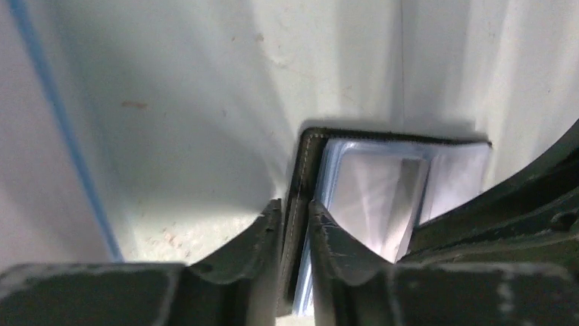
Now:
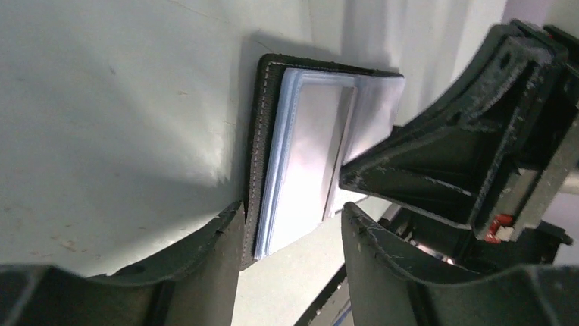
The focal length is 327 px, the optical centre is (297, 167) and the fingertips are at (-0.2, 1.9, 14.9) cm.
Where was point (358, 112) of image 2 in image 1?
[430, 181]
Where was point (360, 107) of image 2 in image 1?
[431, 176]
